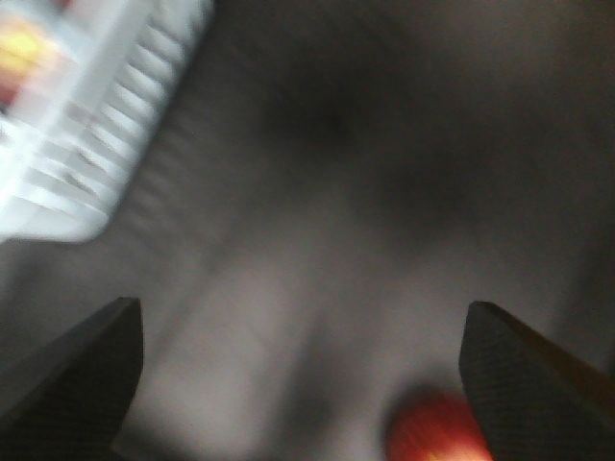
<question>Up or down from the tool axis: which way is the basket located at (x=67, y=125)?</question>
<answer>up</answer>
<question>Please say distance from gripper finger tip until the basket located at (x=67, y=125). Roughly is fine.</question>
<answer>roughly 18 cm</answer>
